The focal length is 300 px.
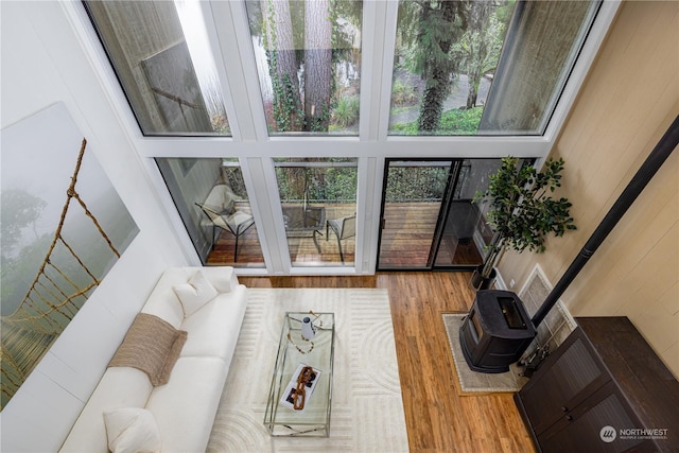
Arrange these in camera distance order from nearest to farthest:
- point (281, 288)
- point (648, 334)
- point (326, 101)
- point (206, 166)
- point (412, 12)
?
point (648, 334)
point (412, 12)
point (326, 101)
point (206, 166)
point (281, 288)

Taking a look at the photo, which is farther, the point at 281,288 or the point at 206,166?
the point at 281,288

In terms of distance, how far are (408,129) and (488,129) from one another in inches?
30.4

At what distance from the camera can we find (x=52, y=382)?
6.61 ft

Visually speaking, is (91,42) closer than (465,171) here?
Yes

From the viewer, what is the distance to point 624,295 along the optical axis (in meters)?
2.10

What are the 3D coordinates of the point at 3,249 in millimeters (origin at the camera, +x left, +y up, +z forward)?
(1918, -133, 1737)

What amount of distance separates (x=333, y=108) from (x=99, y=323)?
2643 mm

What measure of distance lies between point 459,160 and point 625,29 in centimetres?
143

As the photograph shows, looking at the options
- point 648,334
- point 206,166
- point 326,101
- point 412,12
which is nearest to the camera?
point 648,334

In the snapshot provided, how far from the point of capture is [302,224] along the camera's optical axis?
377 centimetres

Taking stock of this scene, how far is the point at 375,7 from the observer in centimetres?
223

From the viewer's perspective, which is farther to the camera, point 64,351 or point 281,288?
point 281,288

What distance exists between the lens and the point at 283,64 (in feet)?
8.55

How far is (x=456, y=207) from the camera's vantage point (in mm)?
3576

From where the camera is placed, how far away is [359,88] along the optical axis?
2.66m

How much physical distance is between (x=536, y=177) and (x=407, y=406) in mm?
2429

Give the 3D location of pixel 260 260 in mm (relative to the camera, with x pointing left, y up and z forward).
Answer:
(1071, -460, 4121)

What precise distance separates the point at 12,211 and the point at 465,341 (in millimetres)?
3747

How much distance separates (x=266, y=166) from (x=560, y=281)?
111 inches

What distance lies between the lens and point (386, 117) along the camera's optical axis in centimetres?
275

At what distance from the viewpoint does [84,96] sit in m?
2.37

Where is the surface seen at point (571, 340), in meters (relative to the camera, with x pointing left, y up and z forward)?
(-1.65, -0.81, 2.16)
